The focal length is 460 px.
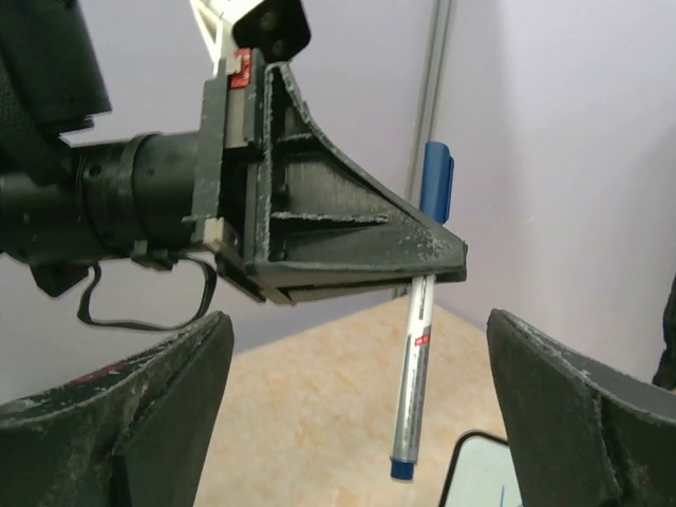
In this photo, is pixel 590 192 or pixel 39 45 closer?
pixel 39 45

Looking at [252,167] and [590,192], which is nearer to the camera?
[252,167]

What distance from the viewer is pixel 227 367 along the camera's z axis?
0.461ft

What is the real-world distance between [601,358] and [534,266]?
0.19 metres

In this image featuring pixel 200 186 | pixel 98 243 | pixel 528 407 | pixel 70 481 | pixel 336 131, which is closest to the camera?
pixel 70 481

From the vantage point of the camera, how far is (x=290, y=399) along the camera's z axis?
0.69 metres

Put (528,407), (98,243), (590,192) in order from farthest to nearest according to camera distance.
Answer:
(590,192), (98,243), (528,407)

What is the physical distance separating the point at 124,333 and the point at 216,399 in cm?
63.9

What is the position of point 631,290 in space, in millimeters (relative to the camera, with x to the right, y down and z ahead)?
(459, 59, 676)

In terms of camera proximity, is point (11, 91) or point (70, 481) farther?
point (11, 91)

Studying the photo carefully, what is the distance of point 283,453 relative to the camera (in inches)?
23.36

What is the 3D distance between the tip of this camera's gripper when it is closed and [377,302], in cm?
85.4

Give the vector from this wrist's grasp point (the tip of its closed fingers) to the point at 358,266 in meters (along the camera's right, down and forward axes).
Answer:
(0.001, -0.016, 0.027)

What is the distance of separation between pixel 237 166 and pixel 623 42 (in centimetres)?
68.6

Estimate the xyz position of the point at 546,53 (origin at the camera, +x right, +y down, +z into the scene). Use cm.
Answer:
(33.9, -32.5, 71.5)

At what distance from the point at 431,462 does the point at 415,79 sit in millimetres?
673

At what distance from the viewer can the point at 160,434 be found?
9.6 cm

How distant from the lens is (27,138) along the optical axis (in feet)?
0.64

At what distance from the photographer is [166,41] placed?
592 mm

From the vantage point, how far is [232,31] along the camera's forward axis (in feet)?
0.72

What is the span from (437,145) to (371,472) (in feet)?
1.62

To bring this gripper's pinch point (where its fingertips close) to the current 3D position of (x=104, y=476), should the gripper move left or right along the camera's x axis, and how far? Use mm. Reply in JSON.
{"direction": "left", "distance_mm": 46}

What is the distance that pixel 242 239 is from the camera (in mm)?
181

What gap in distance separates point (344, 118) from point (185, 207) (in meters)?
0.65

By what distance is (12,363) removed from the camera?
622 mm

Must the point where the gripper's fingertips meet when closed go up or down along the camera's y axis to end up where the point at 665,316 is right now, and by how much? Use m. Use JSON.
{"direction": "down", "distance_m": 0.049}

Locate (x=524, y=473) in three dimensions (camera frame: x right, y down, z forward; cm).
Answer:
(4.7, 5.5, 11.0)
